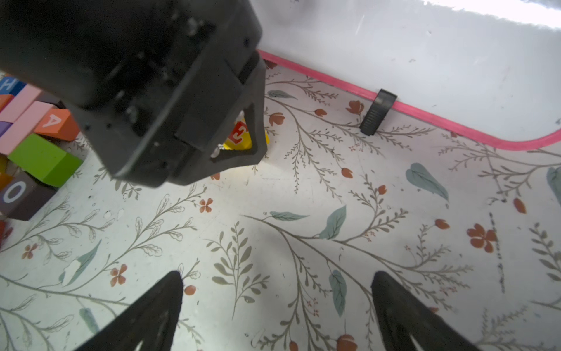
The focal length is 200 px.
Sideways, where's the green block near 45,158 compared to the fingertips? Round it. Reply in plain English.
About 0.21 meters to the left, I think.

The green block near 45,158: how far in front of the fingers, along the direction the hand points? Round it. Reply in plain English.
Approximately 0.10 meters.

